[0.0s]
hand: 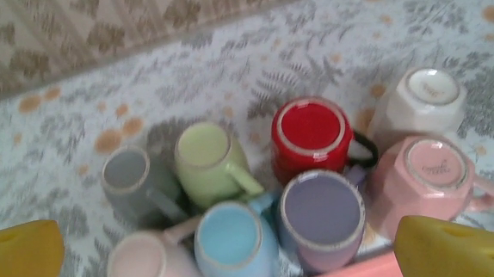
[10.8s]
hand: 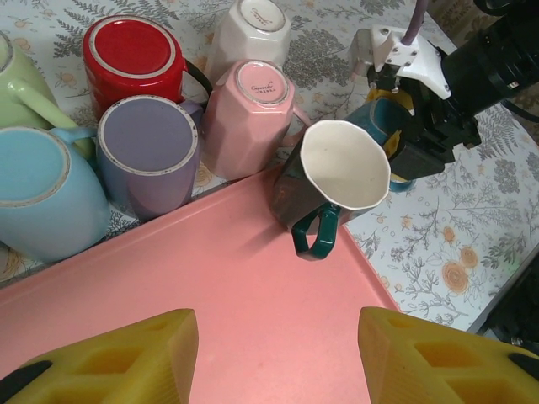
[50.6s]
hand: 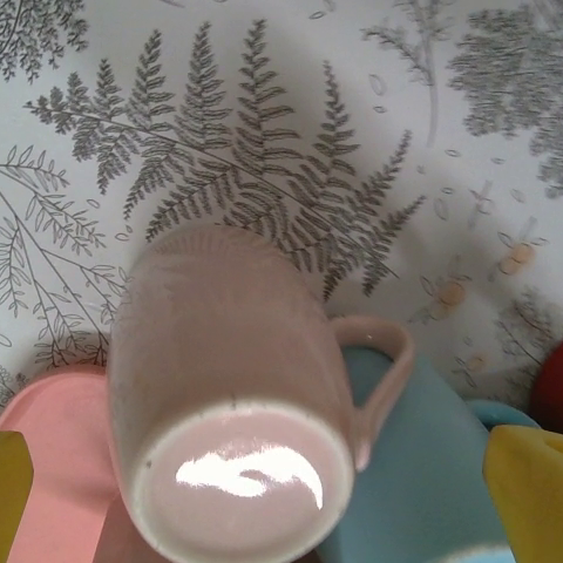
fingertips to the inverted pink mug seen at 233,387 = 1.4 centimeters.
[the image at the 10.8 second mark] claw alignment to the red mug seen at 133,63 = 12.0 centimeters left, 5.8 centimeters up.
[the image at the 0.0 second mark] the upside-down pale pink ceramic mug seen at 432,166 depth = 28.3 centimeters.
